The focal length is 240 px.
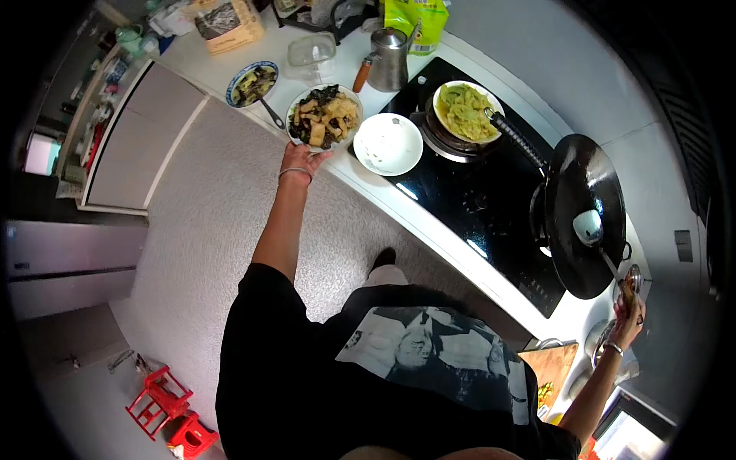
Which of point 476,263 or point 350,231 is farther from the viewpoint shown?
point 350,231

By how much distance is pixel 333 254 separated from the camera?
4.502ft

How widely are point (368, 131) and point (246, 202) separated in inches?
45.65

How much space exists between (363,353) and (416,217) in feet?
1.277

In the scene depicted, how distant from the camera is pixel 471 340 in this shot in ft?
0.809

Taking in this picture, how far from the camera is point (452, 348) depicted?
23.7 centimetres

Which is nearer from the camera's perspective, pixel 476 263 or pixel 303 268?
pixel 476 263

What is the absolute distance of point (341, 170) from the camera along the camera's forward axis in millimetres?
555

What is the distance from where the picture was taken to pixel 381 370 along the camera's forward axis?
0.660 ft

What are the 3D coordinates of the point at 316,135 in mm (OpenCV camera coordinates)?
(-106, -216, 444)

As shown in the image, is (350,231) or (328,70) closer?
(328,70)

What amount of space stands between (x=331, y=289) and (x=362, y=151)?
1.018 meters

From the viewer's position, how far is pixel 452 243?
21.18 inches

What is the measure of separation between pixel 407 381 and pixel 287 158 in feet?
1.429

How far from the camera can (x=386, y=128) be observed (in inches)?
20.13

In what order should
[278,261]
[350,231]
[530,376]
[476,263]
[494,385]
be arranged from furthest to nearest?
1. [350,231]
2. [476,263]
3. [278,261]
4. [530,376]
5. [494,385]

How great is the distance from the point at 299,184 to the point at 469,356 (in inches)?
15.54

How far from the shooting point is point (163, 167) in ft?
4.565

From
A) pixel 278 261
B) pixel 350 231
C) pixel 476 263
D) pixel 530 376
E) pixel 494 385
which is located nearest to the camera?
pixel 494 385

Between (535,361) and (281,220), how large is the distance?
2.549ft

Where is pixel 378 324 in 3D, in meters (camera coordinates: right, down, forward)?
(0.013, 0.099, 0.266)

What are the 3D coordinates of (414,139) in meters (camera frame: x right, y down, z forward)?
(0.106, -0.227, 0.491)

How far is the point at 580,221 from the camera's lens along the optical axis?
435mm
